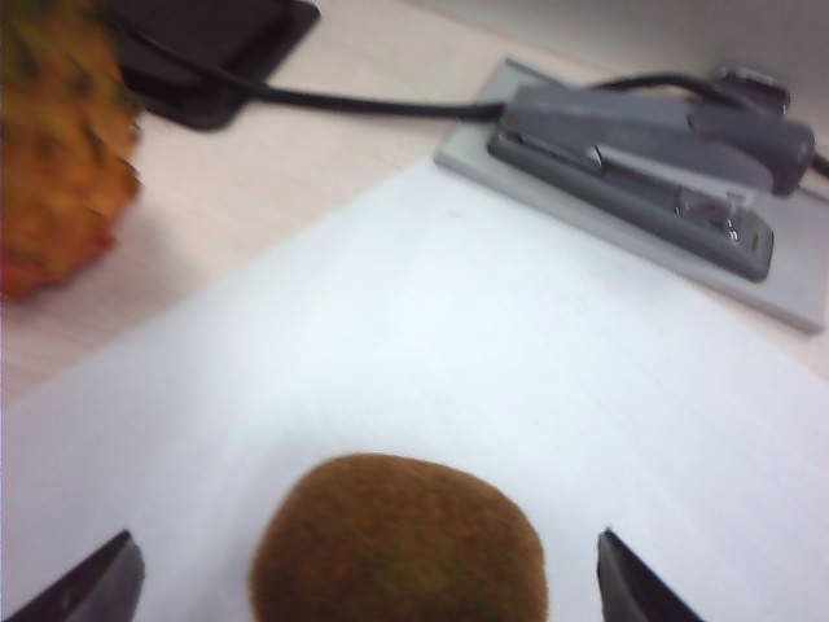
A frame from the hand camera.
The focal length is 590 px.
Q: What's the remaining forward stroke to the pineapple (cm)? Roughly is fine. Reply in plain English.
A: 9 centimeters ahead.
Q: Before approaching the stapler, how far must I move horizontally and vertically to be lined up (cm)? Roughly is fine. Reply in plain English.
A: Go 10 centimeters to the right and 0 centimeters up.
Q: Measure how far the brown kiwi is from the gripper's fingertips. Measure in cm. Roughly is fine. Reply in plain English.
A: 3 centimeters, roughly.
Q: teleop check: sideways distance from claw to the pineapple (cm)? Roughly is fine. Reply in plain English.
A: Roughly 9 centimeters to the left.
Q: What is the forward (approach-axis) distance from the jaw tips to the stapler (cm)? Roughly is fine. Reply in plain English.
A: Approximately 19 centimeters.
